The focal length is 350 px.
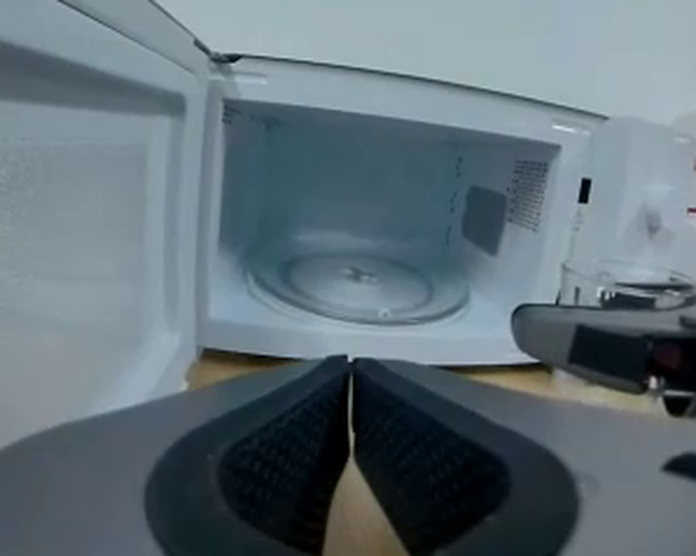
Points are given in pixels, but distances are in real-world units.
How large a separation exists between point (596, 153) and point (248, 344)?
0.343 metres

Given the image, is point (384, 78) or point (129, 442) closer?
point (129, 442)

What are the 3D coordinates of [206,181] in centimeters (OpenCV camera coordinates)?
(-10.5, -6.8, 24.3)

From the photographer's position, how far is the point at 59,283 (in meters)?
0.118

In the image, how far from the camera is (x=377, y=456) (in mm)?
108

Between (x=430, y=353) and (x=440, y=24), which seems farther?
(x=440, y=24)

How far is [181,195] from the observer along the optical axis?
0.209 meters

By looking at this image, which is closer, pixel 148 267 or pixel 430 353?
pixel 148 267

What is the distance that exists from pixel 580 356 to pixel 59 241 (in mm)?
222

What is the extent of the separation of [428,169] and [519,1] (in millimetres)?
608

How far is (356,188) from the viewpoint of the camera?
51.8cm

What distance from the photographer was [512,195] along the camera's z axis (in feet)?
1.129

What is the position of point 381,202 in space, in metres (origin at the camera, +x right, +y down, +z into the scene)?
(0.052, -0.115, 0.529)

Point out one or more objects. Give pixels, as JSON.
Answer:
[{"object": "glass turntable", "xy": [351, 281]}]

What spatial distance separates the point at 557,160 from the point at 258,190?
0.383 meters

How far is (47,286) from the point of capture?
11.0 cm

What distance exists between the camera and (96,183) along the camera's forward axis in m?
0.129

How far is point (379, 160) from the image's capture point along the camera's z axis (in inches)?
19.81
